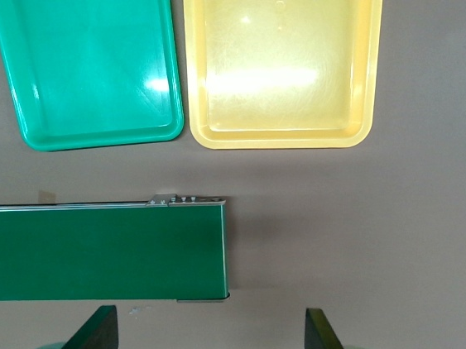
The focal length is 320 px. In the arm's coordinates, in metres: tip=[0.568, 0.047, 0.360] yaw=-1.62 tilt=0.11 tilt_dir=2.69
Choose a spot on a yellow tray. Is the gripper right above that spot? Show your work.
Yellow tray: pixel (281, 70)
Where the gripper would land: (236, 187)
Gap right in the picture ≈ 0.070 m
Gap up in the picture ≈ 0.177 m
Picture right, in the arm's axes = (cos(yaw), sin(yaw)) = (cos(-1.62), sin(-1.62)) = (-0.049, -0.999)
Picture up, in the arm's axes = (-sin(yaw), cos(yaw)) = (0.999, -0.049)
Move = gap right × picture right + gap up × picture up = 0.070 × (-0.049, -0.999) + 0.177 × (0.999, -0.049) = (0.173, -0.079) m
New position = tip + move = (0.568, 0.047) + (0.173, -0.079) = (0.741, -0.032) m
Length of the move = √(0.173² + (-0.079)²) = 0.190 m
Lined up (within 0.02 m)? 0.190 ≥ 0.02, so no
